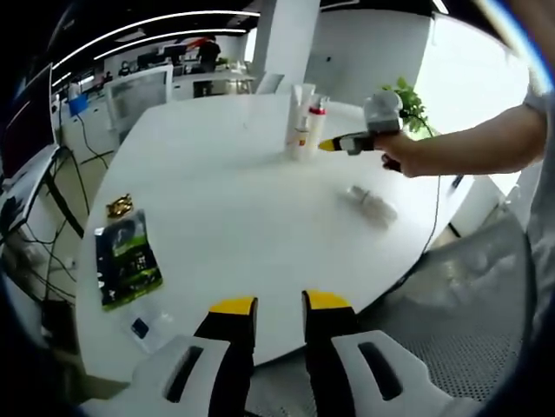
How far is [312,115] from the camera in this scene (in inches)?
15.22

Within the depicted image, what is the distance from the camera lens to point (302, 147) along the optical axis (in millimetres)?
410

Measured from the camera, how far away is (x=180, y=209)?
28.2 centimetres

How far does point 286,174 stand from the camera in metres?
0.391

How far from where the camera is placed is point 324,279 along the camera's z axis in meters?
0.232

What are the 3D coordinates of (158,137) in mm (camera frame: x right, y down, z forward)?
(-380, -224, 467)

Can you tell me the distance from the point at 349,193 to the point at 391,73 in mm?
2664

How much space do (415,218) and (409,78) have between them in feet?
8.203

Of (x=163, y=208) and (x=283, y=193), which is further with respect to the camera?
(x=283, y=193)

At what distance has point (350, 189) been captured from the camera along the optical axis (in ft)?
1.206

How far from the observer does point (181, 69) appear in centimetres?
254.8

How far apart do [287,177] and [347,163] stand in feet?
0.675

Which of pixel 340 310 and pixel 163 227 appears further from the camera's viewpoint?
pixel 163 227

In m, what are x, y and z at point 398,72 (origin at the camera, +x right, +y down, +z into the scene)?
(1.633, -1.859, 1.578)

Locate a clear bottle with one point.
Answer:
(371, 203)

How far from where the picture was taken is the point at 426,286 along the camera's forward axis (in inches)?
8.63

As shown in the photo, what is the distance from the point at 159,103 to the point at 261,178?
1029 mm

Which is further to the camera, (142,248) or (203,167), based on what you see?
(203,167)

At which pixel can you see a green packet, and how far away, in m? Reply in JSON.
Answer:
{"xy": [127, 255], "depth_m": 0.200}
